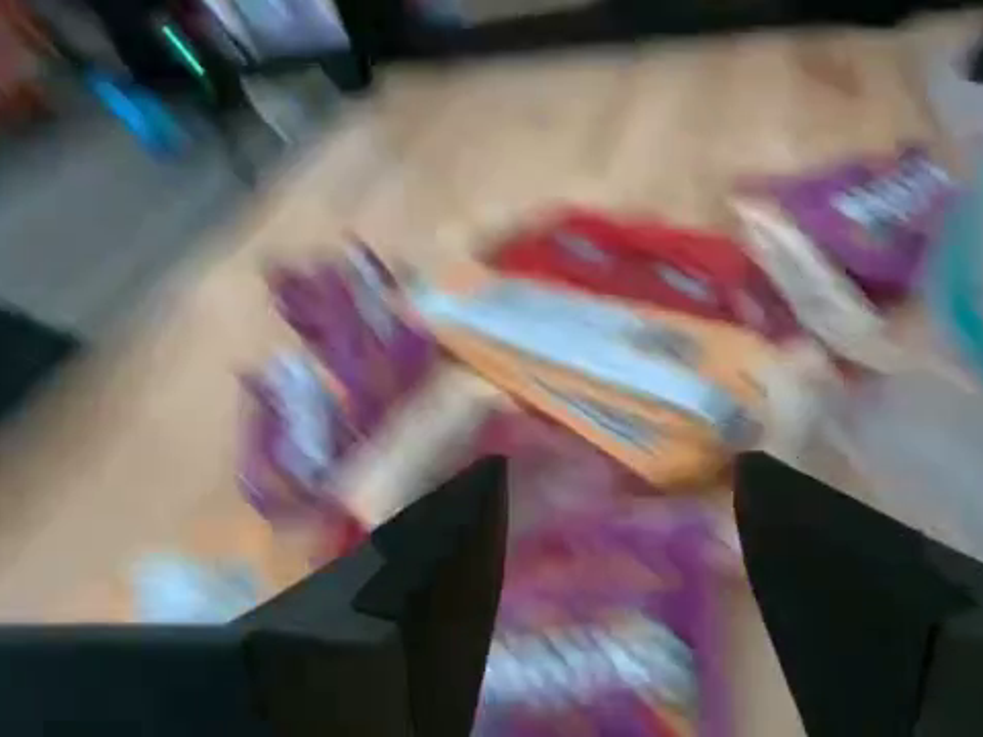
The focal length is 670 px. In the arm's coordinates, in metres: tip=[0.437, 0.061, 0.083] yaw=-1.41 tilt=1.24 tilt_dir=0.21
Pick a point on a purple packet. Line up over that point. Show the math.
Purple packet: at (865, 205)
Where the gripper would land: (658, 686)
Gap right in the picture ≈ 0.099 m
Gap up in the picture ≈ 0.162 m
Picture right, in the arm's axes = (cos(yaw), sin(yaw)) = (cos(-1.41), sin(-1.41)) = (0.160, -0.987)
Picture up, in the arm's axes = (-sin(yaw), cos(yaw)) = (0.987, 0.160)
Move = gap right × picture right + gap up × picture up = 0.099 × (0.160, -0.987) + 0.162 × (0.987, 0.160) = (0.176, -0.072) m
New position = tip + move = (0.437, 0.061) + (0.176, -0.072) = (0.613, -0.011) m
Length of the move = √(0.176² + (-0.072)²) = 0.190 m
Lined up already (within 0.02 m)? 0.190 ≥ 0.02, so no
